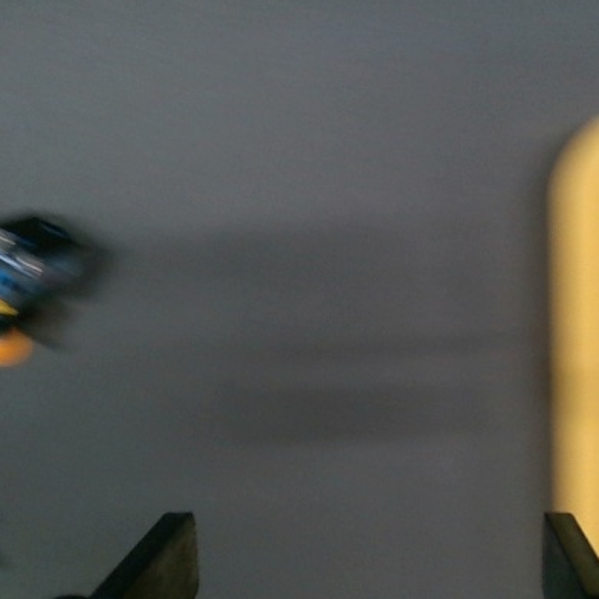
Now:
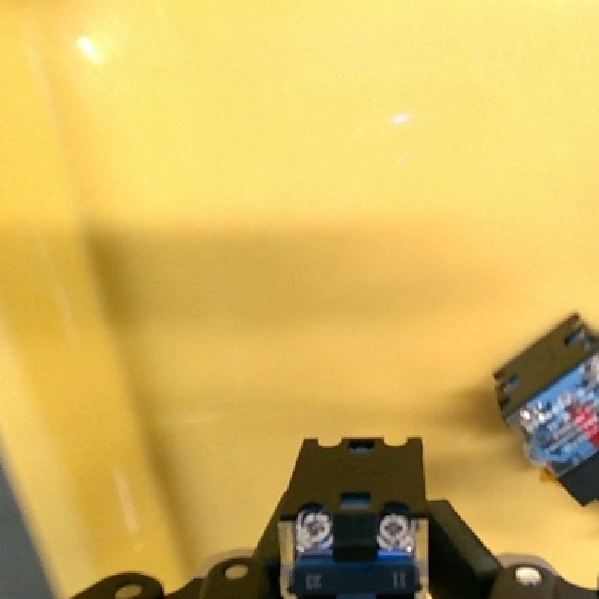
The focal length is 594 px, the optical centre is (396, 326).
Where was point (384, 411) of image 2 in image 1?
out of view
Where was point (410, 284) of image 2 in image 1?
out of view
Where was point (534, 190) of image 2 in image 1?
out of view
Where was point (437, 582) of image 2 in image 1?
on the gripper
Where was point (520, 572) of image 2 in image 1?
on the gripper
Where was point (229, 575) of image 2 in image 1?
on the gripper
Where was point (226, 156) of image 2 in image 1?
out of view
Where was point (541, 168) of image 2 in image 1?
out of view
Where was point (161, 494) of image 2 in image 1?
out of view
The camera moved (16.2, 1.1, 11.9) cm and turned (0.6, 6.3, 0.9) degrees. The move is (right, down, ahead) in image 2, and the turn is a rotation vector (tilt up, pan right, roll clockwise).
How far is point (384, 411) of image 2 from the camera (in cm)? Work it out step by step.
Match in image 1: out of view, so can't triangulate
Estimated depth ≈ 19.5 cm
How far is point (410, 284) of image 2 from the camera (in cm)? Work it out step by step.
Match in image 1: out of view, so can't triangulate
Estimated depth ≈ 17.9 cm
